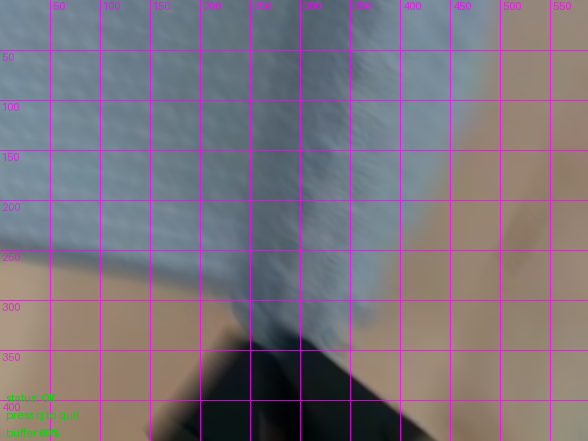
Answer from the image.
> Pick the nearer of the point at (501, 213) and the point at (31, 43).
the point at (31, 43)
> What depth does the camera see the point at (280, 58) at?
20.0cm
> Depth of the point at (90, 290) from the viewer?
19.9cm
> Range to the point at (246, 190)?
20.6cm
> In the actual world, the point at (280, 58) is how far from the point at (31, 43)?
7.2cm
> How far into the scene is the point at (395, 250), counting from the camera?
22.0cm
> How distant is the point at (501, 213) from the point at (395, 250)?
3.9cm
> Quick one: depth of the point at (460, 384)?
24.2cm
